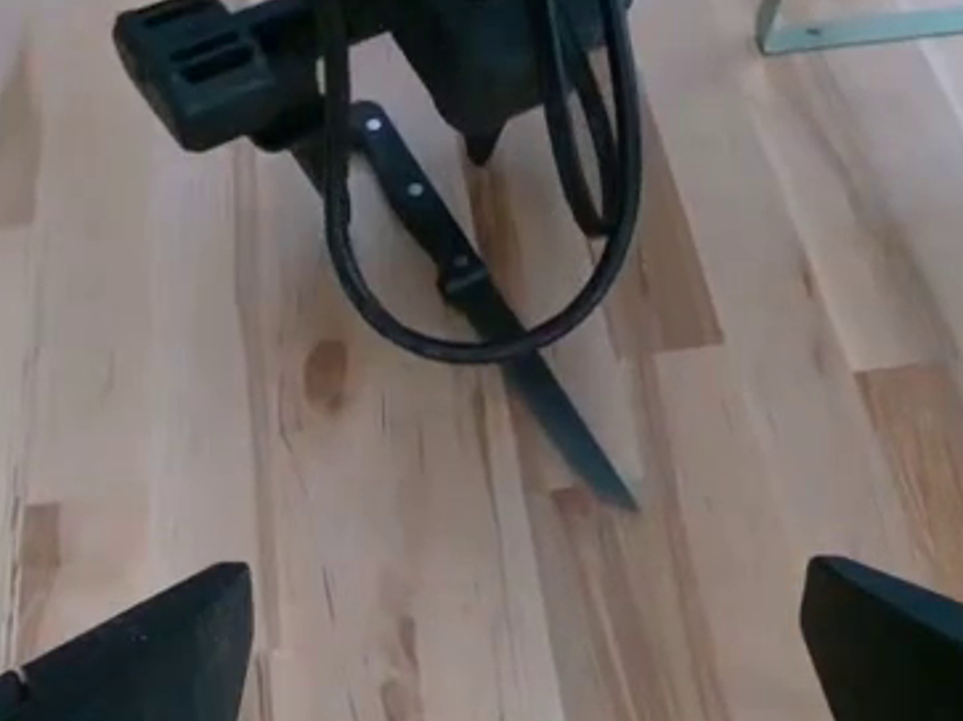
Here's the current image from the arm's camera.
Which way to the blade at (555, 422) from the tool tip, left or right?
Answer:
right
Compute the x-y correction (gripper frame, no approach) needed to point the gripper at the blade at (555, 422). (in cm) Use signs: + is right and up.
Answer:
(2, -5)
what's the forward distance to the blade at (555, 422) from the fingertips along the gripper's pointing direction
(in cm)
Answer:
20
